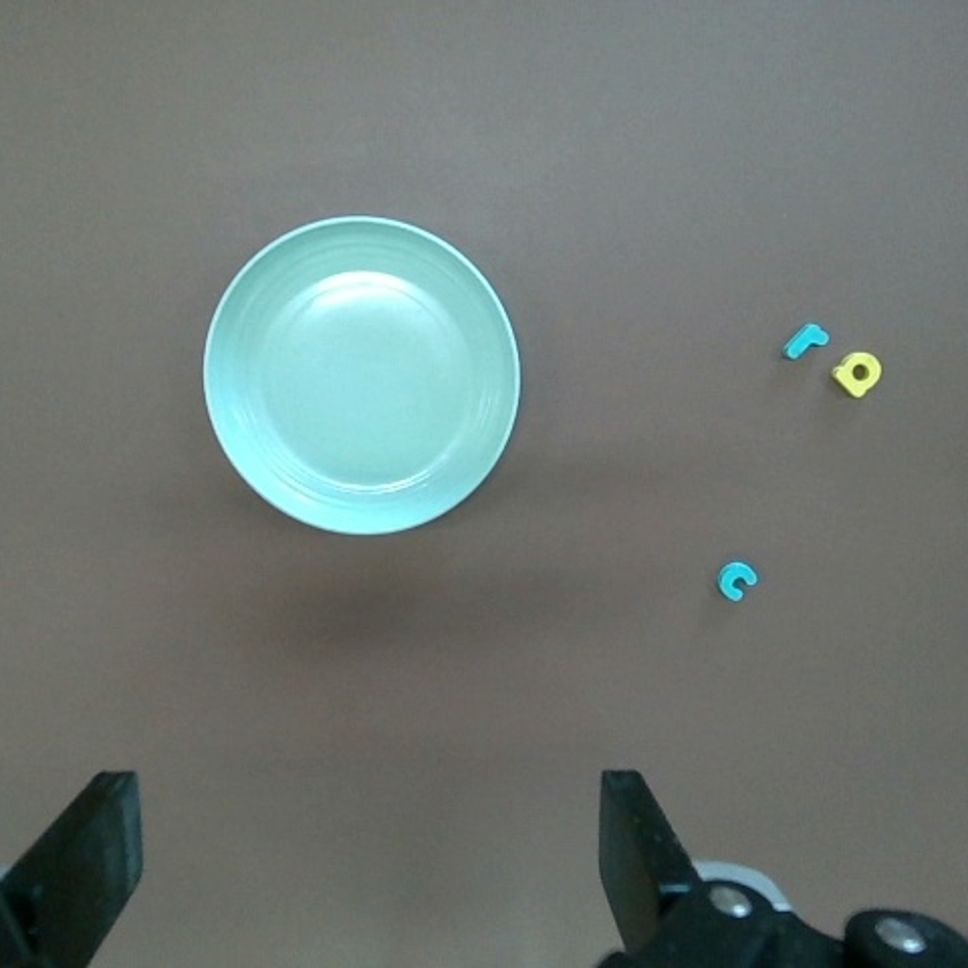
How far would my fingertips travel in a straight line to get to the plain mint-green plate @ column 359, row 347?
14.7 inches
